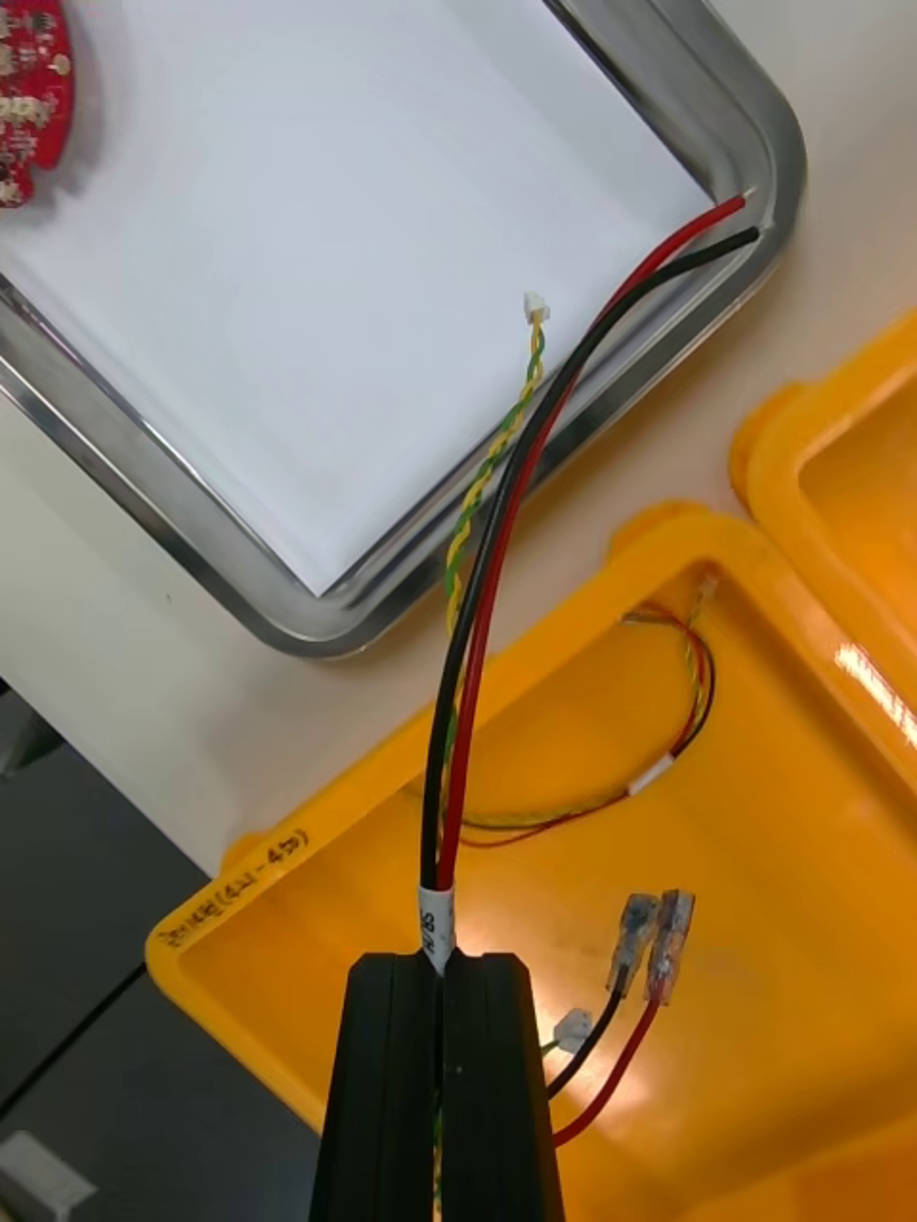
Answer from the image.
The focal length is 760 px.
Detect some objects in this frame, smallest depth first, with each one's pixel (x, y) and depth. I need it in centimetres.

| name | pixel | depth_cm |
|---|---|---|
| metal tray | [673, 62] | 23.4 |
| yellow plastic bin | [828, 470] | 28.1 |
| white paper sheet | [304, 239] | 28.4 |
| yellow plastic bin | [784, 1051] | 36.2 |

